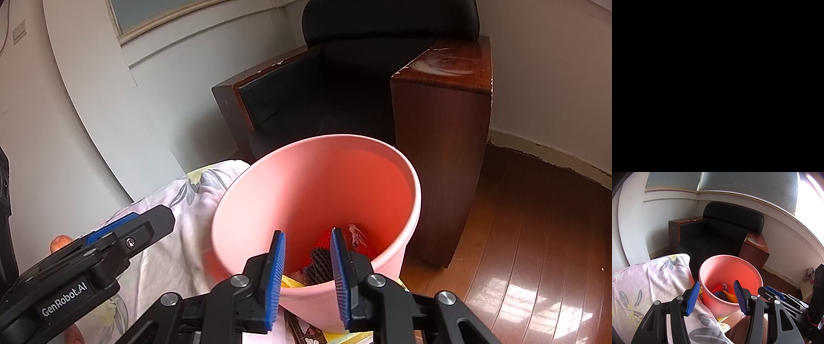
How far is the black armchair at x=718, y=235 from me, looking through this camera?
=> 951 millimetres.
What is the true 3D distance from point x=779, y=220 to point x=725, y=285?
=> 1053 millimetres.
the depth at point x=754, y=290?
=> 266 millimetres.
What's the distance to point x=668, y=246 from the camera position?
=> 1123 millimetres.
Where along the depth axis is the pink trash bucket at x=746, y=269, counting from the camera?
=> 338 millimetres.
